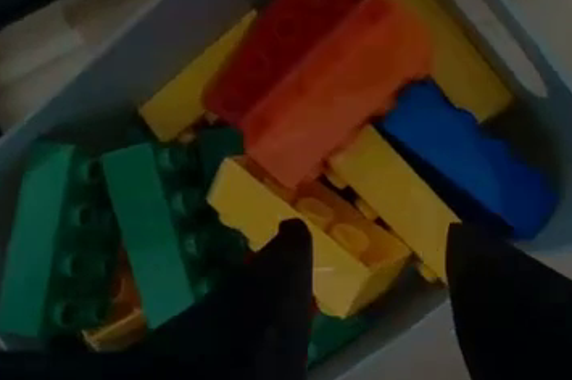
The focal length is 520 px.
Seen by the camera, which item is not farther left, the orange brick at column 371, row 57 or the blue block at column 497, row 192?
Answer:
the blue block
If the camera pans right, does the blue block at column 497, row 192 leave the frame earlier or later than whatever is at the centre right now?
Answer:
later
